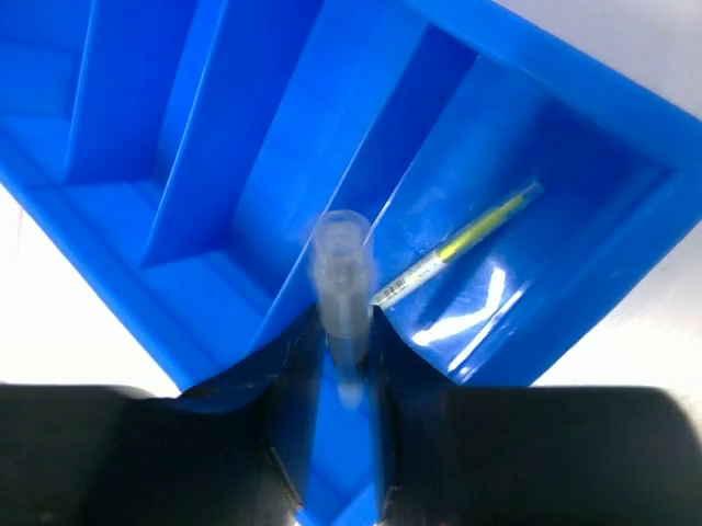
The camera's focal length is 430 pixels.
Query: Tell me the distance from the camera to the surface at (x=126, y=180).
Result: 288 millimetres.
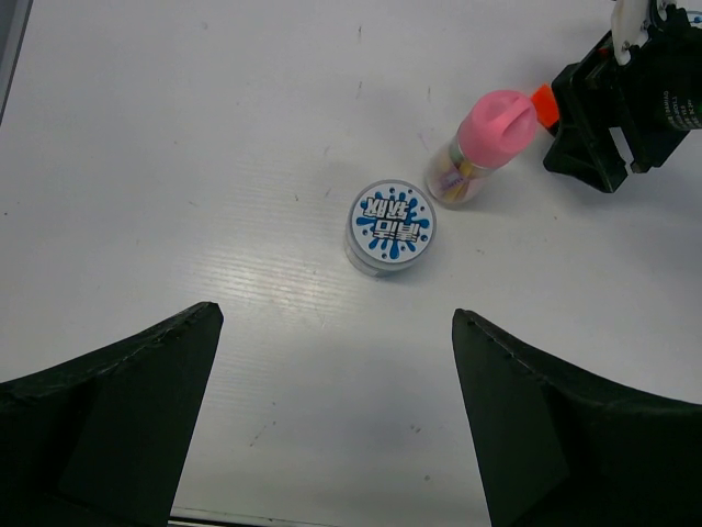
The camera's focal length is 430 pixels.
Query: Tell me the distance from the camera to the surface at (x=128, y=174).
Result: 368 millimetres.
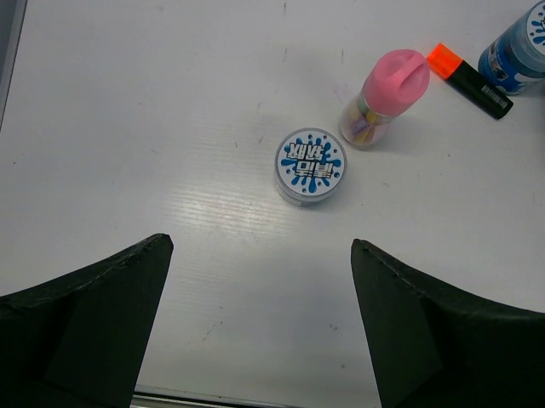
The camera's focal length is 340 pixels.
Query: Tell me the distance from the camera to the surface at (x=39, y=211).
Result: 356 millimetres.
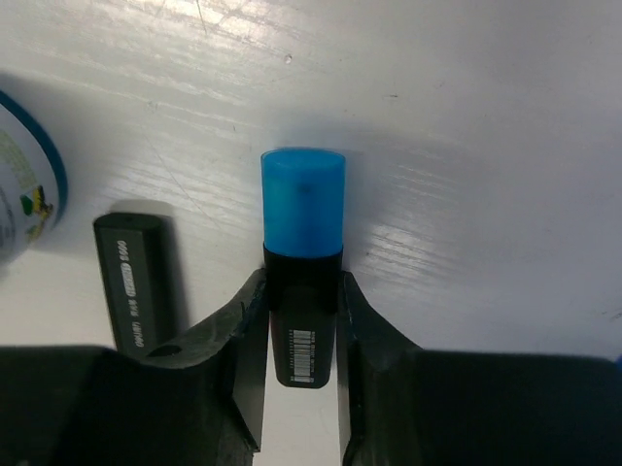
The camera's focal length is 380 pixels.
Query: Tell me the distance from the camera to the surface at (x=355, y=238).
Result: 140 millimetres.
